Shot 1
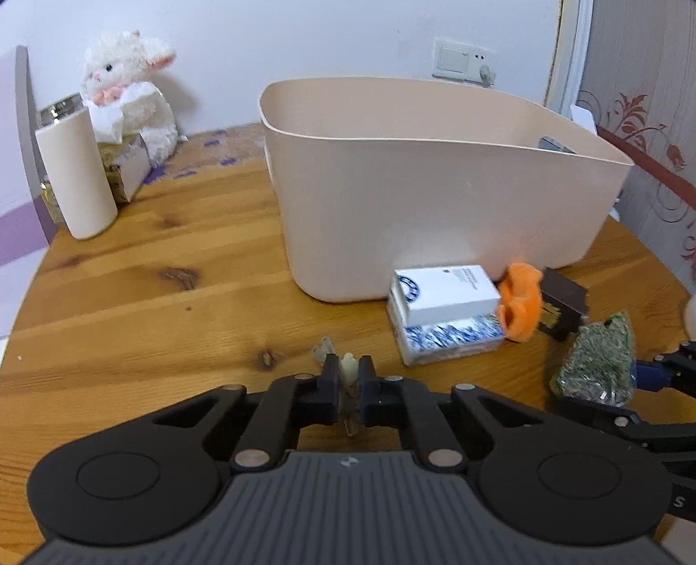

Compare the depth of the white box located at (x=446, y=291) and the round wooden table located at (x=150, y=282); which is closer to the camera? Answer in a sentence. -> Comparing the white box located at (x=446, y=291) and the round wooden table located at (x=150, y=282), the smaller distance from the camera belongs to the white box.
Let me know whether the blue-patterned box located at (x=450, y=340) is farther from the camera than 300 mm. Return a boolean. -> False
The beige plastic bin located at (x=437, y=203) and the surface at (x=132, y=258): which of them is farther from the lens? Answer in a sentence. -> Of the beige plastic bin located at (x=437, y=203) and the surface at (x=132, y=258), the more remote from the camera is the surface at (x=132, y=258).
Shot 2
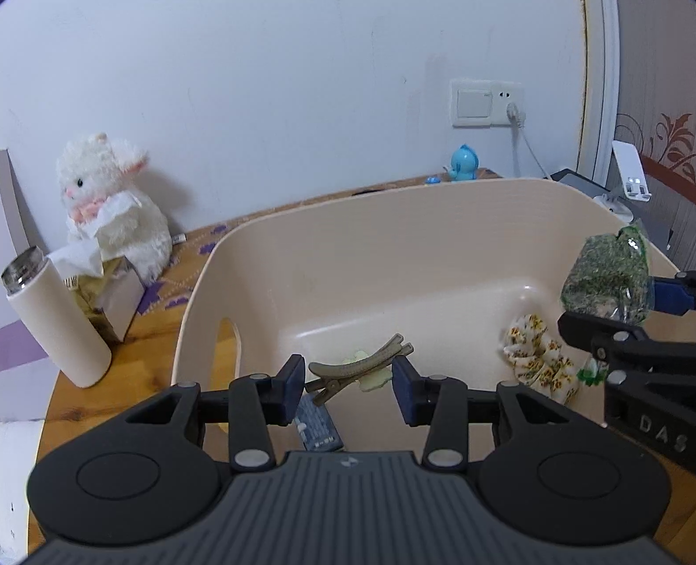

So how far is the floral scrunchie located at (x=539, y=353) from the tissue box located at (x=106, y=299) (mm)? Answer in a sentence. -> The Euclidean distance from the floral scrunchie located at (x=539, y=353) to the tissue box located at (x=106, y=299) measures 437 mm.
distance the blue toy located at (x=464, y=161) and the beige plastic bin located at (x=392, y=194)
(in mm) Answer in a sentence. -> The direct distance between the blue toy located at (x=464, y=161) and the beige plastic bin located at (x=392, y=194) works out to 316 mm.
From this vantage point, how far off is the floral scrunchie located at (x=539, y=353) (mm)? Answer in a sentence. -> The depth at the floral scrunchie located at (x=539, y=353) is 226 mm.
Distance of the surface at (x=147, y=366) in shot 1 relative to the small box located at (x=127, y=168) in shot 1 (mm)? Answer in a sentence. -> The direct distance between the small box located at (x=127, y=168) in shot 1 and the surface at (x=147, y=366) in shot 1 works out to 280 mm.
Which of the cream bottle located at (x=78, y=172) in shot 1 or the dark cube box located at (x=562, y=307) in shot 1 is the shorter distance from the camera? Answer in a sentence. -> Between the dark cube box located at (x=562, y=307) in shot 1 and the cream bottle located at (x=78, y=172) in shot 1, the nearer to the camera turns out to be the dark cube box.
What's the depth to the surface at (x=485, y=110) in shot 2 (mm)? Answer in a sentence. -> The distance from the camera to the surface at (x=485, y=110) in shot 2 is 523 mm.
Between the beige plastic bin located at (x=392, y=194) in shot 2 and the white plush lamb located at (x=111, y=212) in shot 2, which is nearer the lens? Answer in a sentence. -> Depth-wise, of the white plush lamb located at (x=111, y=212) in shot 2 and the beige plastic bin located at (x=392, y=194) in shot 2, the nearer is the beige plastic bin.
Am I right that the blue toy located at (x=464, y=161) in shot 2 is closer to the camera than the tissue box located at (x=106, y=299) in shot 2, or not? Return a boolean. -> False
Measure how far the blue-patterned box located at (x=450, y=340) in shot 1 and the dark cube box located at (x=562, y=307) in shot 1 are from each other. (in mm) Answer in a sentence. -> Going straight from the blue-patterned box located at (x=450, y=340) in shot 1 to the dark cube box located at (x=562, y=307) in shot 1 covers 89 mm.
